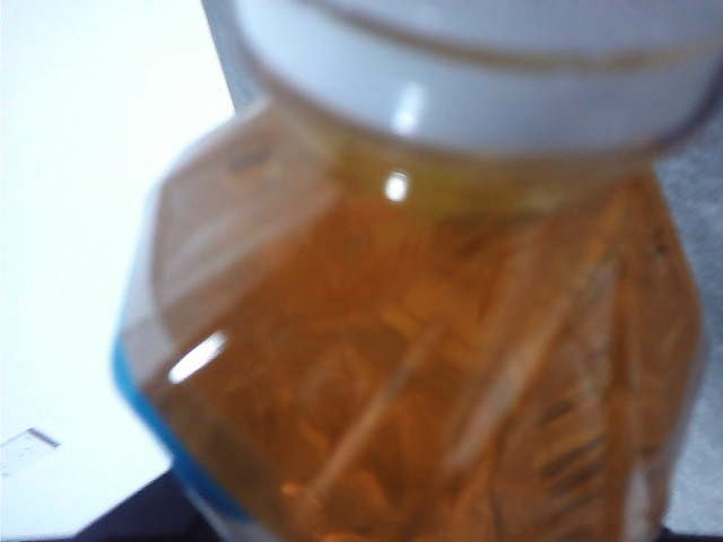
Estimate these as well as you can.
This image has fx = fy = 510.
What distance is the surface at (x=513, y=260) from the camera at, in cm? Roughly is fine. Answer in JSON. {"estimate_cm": 22}
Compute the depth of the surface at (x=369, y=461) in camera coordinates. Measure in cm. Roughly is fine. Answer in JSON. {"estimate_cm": 10}
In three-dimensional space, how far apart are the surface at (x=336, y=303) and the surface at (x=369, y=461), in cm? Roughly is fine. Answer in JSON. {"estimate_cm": 10}
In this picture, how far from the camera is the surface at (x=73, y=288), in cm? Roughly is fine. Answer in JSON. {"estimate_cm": 67}
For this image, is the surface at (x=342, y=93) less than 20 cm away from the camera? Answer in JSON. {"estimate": false}
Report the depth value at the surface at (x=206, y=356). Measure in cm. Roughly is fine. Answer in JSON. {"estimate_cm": 16}
